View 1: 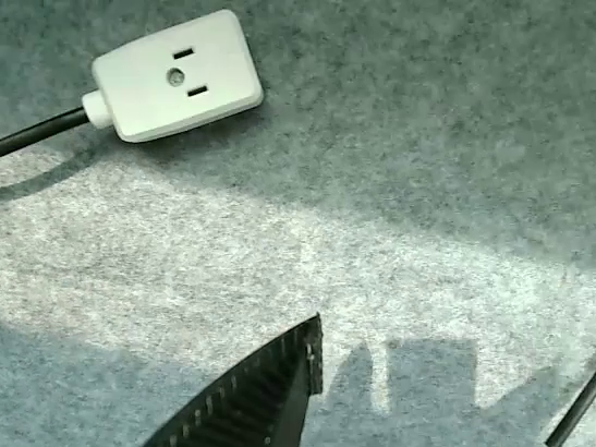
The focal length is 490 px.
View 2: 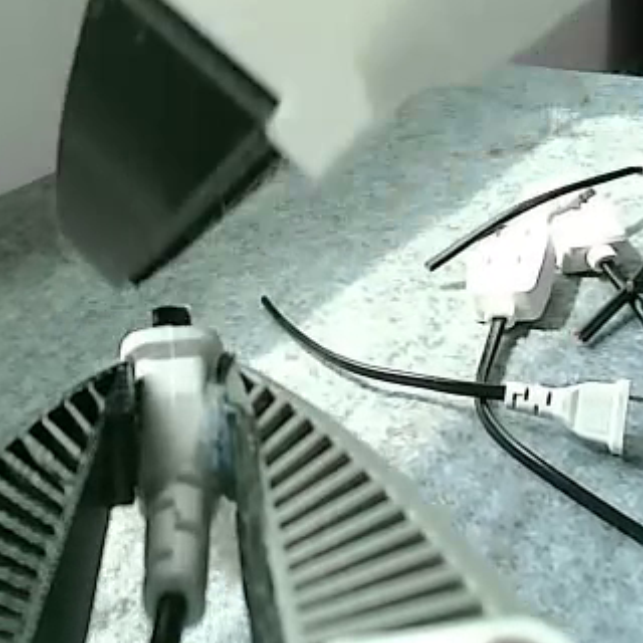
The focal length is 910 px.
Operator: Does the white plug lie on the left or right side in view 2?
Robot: right
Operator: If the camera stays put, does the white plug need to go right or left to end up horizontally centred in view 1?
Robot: right
